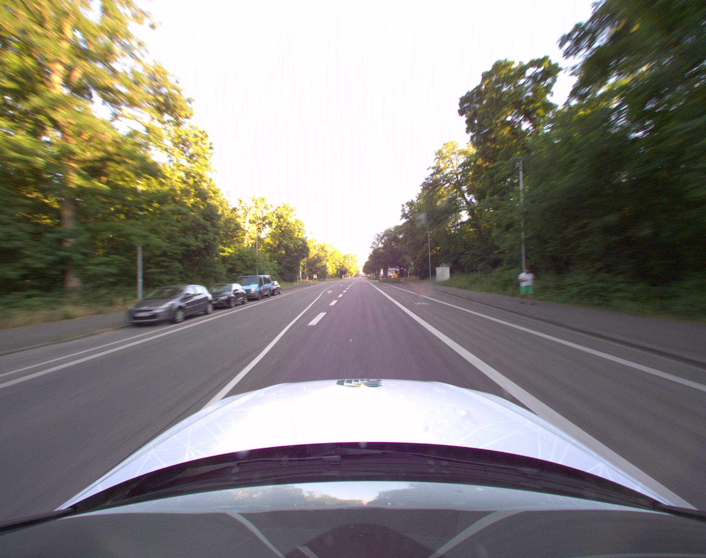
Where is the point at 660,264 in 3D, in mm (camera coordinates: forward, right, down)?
(11706, 13235, -614)

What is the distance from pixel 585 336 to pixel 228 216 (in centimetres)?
3644

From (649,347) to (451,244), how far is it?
42353mm

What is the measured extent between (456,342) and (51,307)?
1521 cm

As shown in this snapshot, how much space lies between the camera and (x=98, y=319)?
11.7 m

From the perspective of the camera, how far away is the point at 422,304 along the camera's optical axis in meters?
14.3

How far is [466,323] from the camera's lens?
8.59m

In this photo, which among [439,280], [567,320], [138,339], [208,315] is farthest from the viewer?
[439,280]

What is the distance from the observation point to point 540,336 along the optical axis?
6893mm

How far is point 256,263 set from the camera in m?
37.8

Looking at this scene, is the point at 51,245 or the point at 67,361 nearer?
the point at 67,361

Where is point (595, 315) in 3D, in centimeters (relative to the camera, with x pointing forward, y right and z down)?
(896, 796, 118)

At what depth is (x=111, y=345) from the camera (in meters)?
7.09

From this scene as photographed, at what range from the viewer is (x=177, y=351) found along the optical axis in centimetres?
606

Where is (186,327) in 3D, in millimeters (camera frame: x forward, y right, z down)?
(9248, -5537, 1594)

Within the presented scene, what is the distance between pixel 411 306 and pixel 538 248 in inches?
415

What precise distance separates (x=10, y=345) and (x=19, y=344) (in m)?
0.16

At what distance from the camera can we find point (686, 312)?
840 cm

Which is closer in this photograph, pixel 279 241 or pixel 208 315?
pixel 208 315

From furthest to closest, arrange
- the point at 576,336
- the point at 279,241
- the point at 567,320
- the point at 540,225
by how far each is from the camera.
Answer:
1. the point at 279,241
2. the point at 540,225
3. the point at 567,320
4. the point at 576,336

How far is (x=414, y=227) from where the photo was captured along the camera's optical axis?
5334 cm

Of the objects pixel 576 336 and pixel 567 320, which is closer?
pixel 576 336

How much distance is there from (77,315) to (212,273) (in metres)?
16.1
